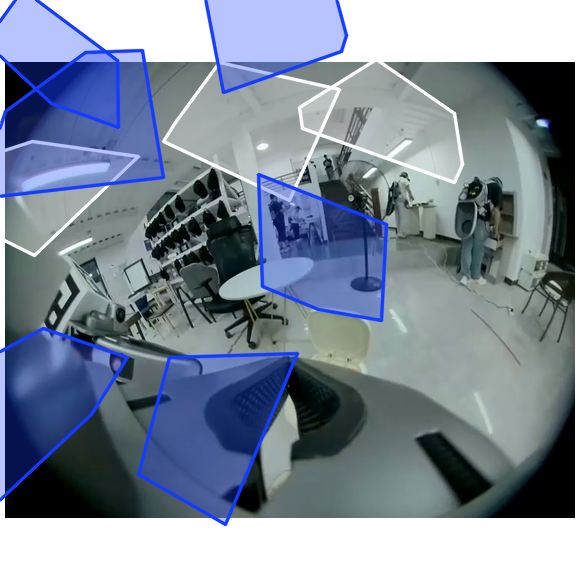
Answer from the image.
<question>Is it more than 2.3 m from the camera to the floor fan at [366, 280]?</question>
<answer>no</answer>
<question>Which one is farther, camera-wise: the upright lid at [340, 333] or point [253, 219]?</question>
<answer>point [253, 219]</answer>
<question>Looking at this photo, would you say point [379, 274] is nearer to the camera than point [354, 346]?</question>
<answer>no</answer>
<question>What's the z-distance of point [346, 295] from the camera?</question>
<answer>around 1.52 m</answer>
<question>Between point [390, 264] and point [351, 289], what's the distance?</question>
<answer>around 0.88 m</answer>
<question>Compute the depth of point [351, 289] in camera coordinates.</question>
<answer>around 1.62 m</answer>
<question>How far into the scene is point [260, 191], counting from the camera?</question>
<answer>around 1.64 m</answer>
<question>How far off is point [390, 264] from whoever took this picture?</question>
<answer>around 1.81 m</answer>
